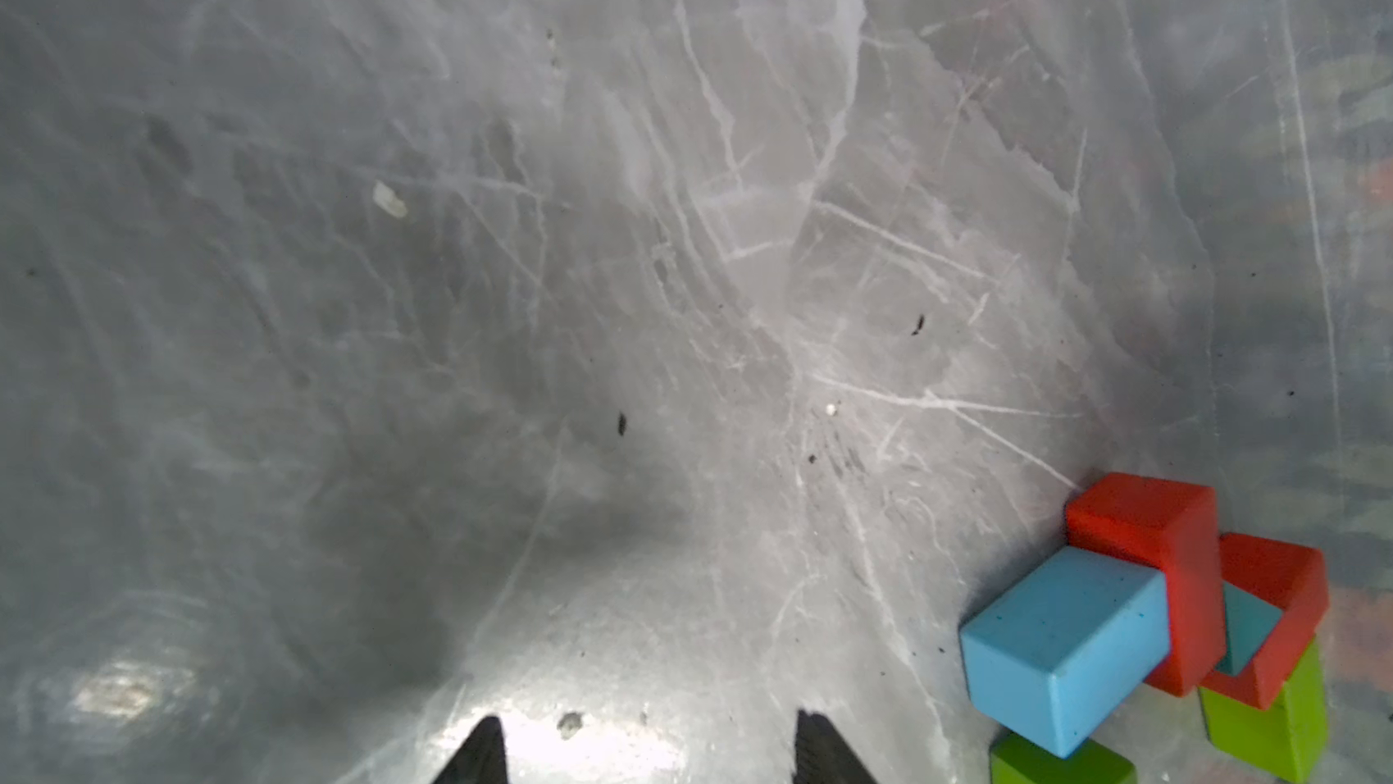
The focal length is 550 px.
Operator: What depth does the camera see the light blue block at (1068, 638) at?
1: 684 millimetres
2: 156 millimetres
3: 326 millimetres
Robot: 2
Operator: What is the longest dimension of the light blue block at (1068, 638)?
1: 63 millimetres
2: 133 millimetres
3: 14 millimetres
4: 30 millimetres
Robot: 1
